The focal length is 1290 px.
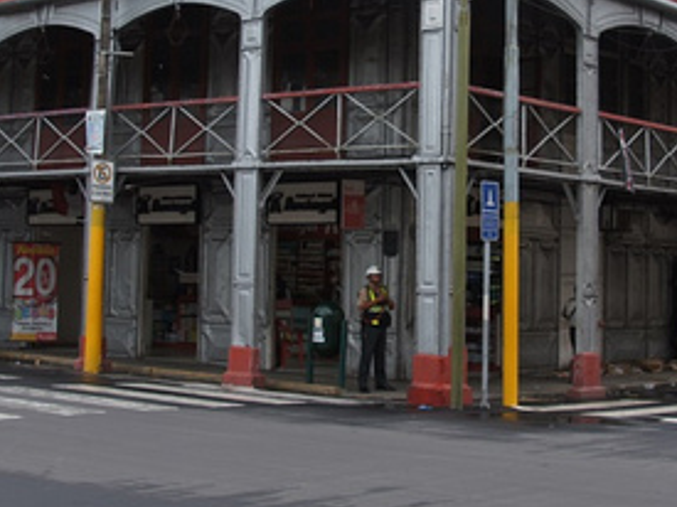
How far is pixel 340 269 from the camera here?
2104cm

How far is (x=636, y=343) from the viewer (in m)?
24.6

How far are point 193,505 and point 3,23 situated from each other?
51.4 feet

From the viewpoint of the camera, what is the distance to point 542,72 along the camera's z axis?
73.6 feet

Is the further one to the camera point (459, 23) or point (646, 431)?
point (459, 23)

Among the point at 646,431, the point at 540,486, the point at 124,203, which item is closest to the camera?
the point at 540,486

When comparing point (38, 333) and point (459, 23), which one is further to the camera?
point (38, 333)

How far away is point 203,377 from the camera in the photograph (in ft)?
67.0

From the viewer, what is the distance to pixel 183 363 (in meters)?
22.4

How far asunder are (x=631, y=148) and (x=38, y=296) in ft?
38.3

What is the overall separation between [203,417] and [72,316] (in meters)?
13.2

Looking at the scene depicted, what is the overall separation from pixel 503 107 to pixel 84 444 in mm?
9397

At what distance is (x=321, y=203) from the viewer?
20.8 meters

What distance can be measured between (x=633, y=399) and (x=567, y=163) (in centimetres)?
357

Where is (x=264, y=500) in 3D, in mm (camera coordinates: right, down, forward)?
(-511, 1726, 9266)

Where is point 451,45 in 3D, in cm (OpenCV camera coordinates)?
(152, -278, 1709)

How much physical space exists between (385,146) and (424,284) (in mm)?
2579

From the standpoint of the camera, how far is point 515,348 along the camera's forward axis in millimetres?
17290

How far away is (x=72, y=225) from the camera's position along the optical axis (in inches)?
1031

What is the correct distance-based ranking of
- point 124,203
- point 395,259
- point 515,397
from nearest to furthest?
point 515,397 → point 395,259 → point 124,203

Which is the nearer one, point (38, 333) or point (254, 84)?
point (254, 84)

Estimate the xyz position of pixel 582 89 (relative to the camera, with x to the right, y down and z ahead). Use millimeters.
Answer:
(3570, -2392, 18639)

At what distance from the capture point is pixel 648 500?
9.49 m
